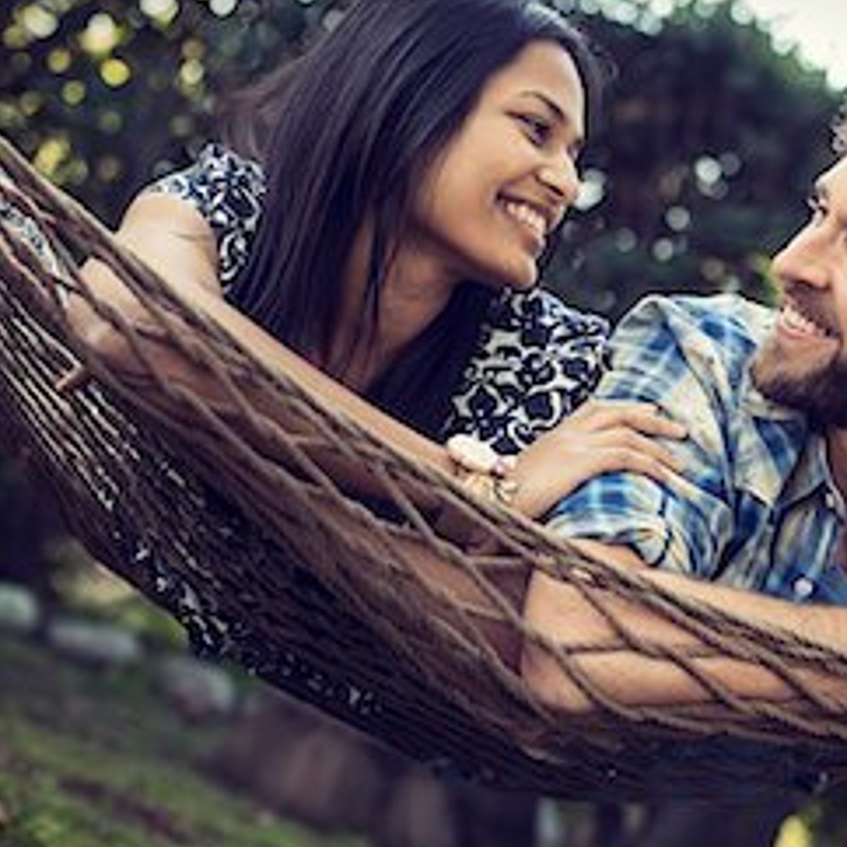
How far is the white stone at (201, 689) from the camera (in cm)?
506.2
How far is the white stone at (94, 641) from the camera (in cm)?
518.8
